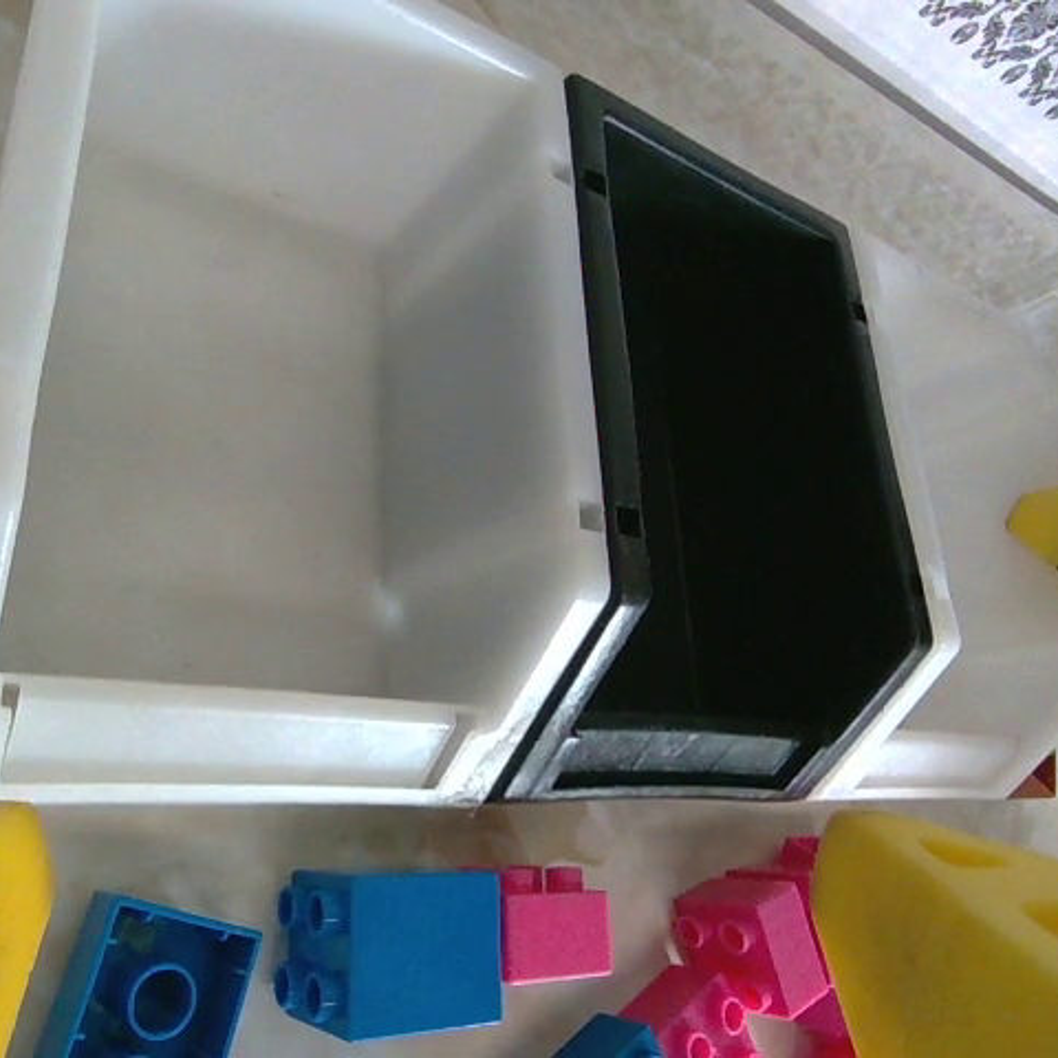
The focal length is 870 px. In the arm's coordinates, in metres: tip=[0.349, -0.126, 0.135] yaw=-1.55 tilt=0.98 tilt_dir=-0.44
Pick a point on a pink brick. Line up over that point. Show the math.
Pink brick: at (739, 926)
Where the gripper would land: (122, 864)
Offset right in the picture ≈ 0.165 m
Offset up in the picture ≈ -0.014 m
Picture right, in the arm's axes = (cos(yaw), sin(yaw)) = (cos(-1.55), sin(-1.55)) = (0.021, -1.000)
Picture up, in the arm's axes = (-sin(yaw), cos(yaw)) = (1.000, 0.021)
Move = offset right × picture right + offset up × picture up = 0.165 × (0.021, -1.000) + (-0.014) × (1.000, 0.021) = (-0.011, -0.165) m
Goal = tip + move = (0.349, -0.126) + (-0.011, -0.165) = (0.338, -0.291) m
Length of the move = √((-0.011)² + (-0.165)²) = 0.165 m
Already lined up (within 0.02 m)? 0.165 ≥ 0.02, so no
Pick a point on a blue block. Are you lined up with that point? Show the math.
Blue block: at (157, 975)
Where the gripper would land: (122, 864)
Offset right in the picture ≈ 0.006 m
Offset up in the picture ≈ -0.021 m
Picture right, in the arm's axes = (cos(yaw), sin(yaw)) = (cos(-1.55), sin(-1.55)) = (0.021, -1.000)
Picture up, in the arm's axes = (-sin(yaw), cos(yaw)) = (1.000, 0.021)
Move = offset right × picture right + offset up × picture up = 0.006 × (0.021, -1.000) + (-0.021) × (1.000, 0.021) = (-0.021, -0.006) m
Goal = tip + move = (0.349, -0.126) + (-0.021, -0.006) = (0.328, -0.132) m
Length of the move = √((-0.021)² + (-0.006)²) = 0.022 m
Lined up (within 0.02 m)? 0.022 ≥ 0.02, so no
